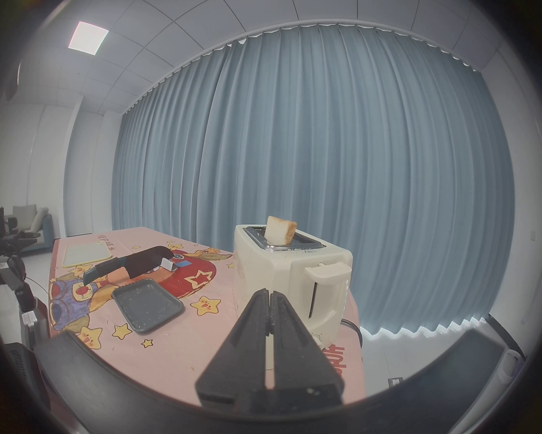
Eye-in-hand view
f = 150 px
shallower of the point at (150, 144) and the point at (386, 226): point at (386, 226)
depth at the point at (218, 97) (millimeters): 1094
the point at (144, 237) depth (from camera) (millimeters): 597
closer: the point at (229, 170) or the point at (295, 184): point at (295, 184)
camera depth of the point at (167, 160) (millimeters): 1380
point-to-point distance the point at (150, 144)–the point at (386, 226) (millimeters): 2679
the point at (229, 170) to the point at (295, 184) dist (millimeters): 556
